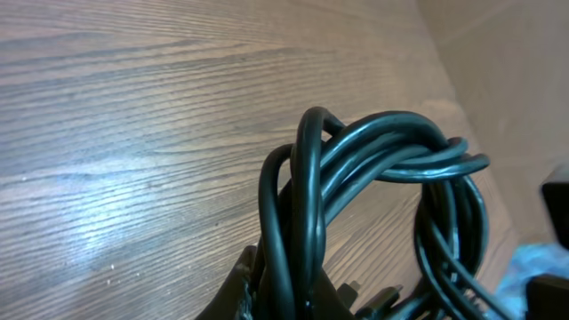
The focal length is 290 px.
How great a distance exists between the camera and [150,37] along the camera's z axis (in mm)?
295

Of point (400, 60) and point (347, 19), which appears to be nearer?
point (347, 19)

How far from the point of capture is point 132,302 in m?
0.22

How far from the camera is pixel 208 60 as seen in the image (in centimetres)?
33.1

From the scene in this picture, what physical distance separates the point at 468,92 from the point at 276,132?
70.6 centimetres

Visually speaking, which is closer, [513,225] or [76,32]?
[76,32]

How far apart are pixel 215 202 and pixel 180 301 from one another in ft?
0.30

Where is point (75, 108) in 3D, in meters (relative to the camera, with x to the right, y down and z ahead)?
(-0.173, -0.042, 0.235)

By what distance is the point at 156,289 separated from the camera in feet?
0.76

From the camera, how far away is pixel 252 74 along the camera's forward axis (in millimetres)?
365

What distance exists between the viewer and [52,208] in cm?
20.8

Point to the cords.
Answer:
(382, 164)

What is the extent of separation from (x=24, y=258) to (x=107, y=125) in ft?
0.37

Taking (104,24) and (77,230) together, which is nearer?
(77,230)

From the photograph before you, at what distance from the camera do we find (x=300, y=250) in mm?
72

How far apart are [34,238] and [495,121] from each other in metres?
0.96

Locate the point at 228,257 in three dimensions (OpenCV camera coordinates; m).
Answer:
(-0.055, 0.093, 0.277)

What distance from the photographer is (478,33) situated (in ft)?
2.50
